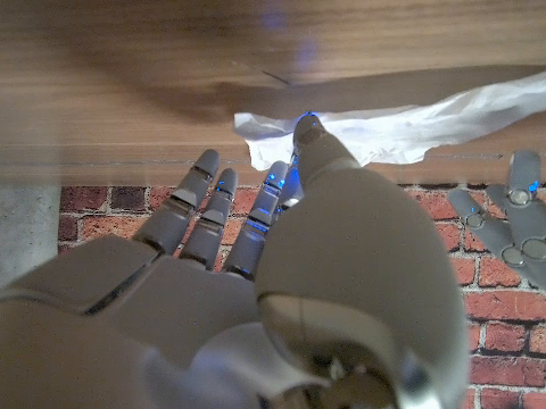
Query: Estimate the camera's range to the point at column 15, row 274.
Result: about 536mm
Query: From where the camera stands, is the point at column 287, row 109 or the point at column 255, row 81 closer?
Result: the point at column 255, row 81
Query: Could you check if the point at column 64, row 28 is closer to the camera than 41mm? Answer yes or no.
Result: no
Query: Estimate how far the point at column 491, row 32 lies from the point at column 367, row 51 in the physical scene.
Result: about 46mm
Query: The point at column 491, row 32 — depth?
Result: about 109mm
